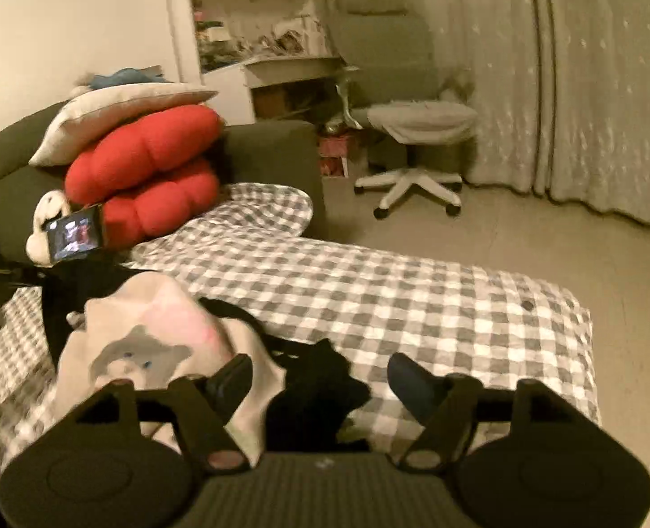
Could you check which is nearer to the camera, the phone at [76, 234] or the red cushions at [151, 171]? That would be the phone.
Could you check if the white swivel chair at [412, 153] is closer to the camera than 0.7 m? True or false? False.
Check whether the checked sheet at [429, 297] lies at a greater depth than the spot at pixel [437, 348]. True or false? True.
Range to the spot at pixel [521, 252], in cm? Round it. Approximately 115 cm.
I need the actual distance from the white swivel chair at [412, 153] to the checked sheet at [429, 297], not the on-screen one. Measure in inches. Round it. I'd say 54 in.
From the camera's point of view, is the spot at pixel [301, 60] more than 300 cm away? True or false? False.
